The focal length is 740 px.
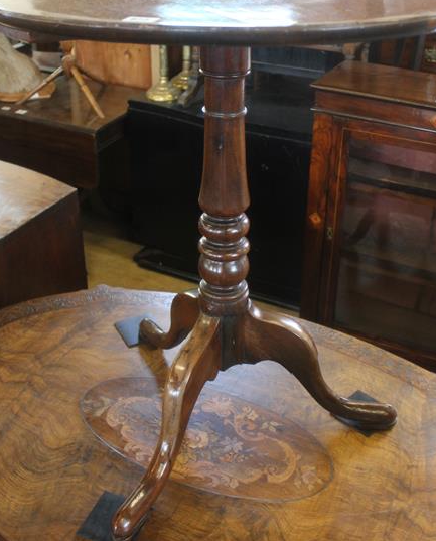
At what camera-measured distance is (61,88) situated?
2574 mm

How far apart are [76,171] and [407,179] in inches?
41.8

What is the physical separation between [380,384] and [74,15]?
801 millimetres

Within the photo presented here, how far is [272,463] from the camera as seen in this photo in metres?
1.12

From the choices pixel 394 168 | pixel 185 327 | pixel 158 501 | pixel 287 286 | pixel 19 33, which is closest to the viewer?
pixel 19 33

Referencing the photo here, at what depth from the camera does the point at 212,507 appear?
1.04 meters

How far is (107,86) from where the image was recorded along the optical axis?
101 inches

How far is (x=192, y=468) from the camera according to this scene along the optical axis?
1.11 m

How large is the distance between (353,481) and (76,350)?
55 centimetres

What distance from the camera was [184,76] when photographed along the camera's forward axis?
2381 mm

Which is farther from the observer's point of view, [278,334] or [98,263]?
[98,263]

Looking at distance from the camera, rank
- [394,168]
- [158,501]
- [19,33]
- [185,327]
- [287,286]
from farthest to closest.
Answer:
[287,286], [394,168], [185,327], [158,501], [19,33]

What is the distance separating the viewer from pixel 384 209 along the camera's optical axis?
181cm

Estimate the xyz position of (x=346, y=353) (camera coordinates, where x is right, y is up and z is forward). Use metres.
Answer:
(0.24, -0.15, 1.35)

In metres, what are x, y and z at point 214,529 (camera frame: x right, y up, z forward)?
(0.00, -0.35, 1.00)

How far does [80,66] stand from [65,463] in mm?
1755

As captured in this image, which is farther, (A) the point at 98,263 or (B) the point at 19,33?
(A) the point at 98,263

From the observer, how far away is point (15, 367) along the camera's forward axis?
1.29m

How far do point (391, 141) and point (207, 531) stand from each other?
1023 mm

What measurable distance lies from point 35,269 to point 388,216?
2.81ft

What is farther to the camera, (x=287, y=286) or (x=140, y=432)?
(x=287, y=286)

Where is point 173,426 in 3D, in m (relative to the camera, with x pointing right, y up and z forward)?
(-0.06, -0.22, 1.03)

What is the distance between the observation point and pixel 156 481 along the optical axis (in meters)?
1.00
